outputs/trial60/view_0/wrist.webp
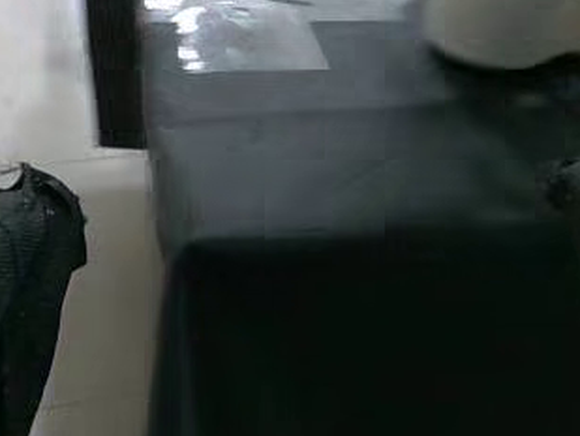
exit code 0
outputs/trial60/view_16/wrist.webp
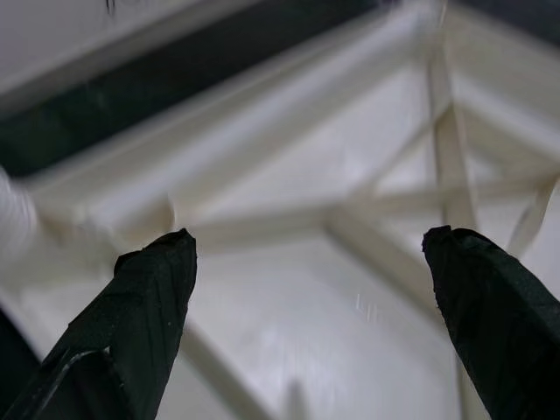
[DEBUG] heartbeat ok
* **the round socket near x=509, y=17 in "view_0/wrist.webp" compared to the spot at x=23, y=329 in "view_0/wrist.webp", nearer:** The spot at x=23, y=329 in "view_0/wrist.webp".
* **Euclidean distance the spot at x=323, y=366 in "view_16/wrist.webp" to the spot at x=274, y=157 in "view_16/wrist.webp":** 0.144 meters.
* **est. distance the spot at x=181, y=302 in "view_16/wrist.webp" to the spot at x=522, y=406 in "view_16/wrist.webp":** 0.074 meters.
